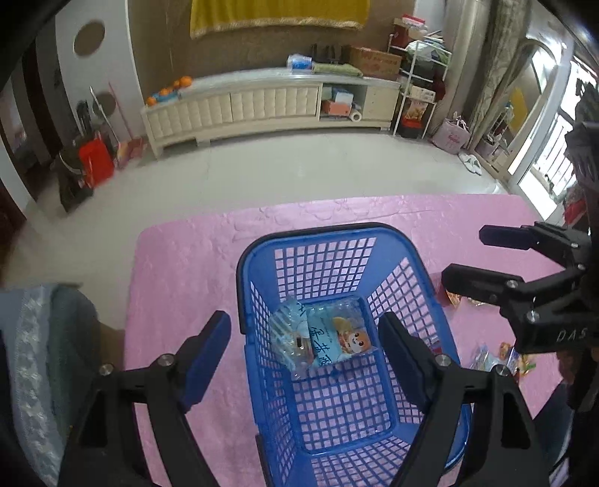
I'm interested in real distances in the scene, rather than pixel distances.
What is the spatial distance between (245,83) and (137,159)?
3.087ft

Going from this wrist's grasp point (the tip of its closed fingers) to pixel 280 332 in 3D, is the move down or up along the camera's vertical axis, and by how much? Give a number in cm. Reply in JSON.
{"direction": "down", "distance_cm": 5.5}

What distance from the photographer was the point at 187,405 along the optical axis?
6.2 cm

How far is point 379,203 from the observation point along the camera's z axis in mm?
444

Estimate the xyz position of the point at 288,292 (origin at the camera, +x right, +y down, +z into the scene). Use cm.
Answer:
(-1.6, 5.1, 27.3)

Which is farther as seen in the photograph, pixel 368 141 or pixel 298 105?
pixel 368 141

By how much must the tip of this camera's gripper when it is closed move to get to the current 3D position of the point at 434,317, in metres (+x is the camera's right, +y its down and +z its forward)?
(0.119, 0.025, 0.044)

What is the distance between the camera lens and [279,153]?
4.055 feet

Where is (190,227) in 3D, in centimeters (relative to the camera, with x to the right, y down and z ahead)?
(-20.9, -4.3, 39.6)

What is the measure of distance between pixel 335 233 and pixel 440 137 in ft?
5.899

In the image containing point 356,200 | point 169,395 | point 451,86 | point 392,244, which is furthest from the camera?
point 451,86

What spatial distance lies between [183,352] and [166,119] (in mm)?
1477

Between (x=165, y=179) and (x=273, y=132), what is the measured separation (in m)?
0.746

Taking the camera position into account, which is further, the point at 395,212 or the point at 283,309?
the point at 395,212

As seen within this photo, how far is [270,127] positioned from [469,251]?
1319 mm

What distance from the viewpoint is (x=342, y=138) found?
1.370m

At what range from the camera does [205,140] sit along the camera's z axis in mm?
1248

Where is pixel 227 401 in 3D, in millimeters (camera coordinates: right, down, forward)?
(-99, 200, 244)

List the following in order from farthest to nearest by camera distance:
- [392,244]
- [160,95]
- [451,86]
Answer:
1. [451,86]
2. [160,95]
3. [392,244]

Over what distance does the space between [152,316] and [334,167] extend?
44.75 inches

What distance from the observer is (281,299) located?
0.272 meters

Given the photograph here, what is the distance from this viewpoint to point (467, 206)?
468mm

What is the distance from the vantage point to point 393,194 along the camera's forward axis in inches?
44.18

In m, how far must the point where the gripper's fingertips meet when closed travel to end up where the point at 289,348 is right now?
0.123

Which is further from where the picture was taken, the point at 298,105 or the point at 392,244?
the point at 298,105

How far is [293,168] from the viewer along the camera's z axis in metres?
1.169

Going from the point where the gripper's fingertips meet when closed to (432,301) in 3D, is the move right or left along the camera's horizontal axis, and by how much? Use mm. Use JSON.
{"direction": "right", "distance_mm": 119}
